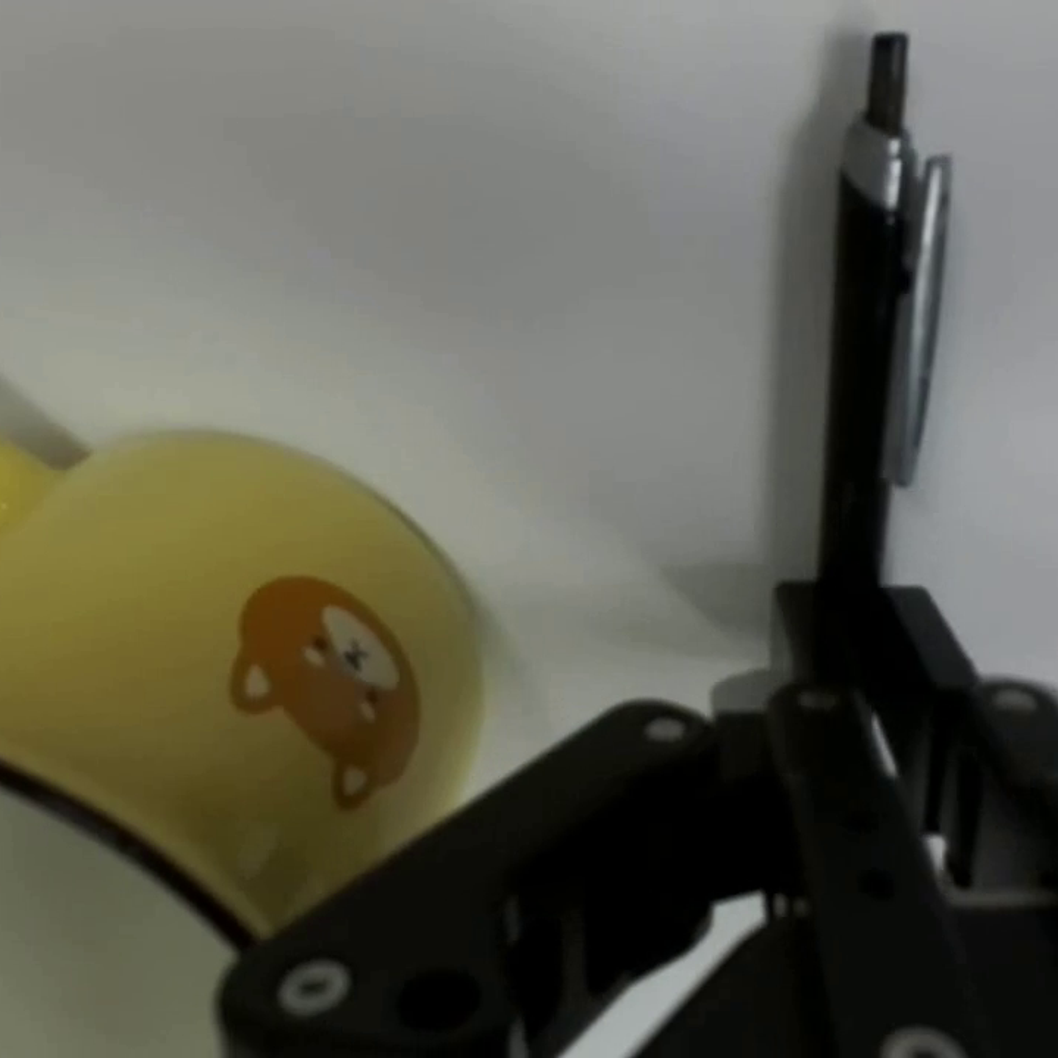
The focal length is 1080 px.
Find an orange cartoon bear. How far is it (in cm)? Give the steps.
Position in the image: (322, 682)
Edges: (247, 602), (408, 760)
Apparent span = √((408 − 247)² + (760 − 602)²) = 226 px
True span ≈ 2.9 cm
Depth = focal length × true span / apparent span = 1080 × 2.9 / 226 = 13.9 cm
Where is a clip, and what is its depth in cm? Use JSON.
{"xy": [923, 324], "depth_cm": 15.3}
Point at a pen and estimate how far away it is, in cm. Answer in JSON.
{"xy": [864, 369], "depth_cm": 15.4}
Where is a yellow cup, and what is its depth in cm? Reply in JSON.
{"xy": [162, 588], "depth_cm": 13.1}
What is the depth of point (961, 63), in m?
0.141
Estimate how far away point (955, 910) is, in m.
0.094
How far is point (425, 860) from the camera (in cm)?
9.9
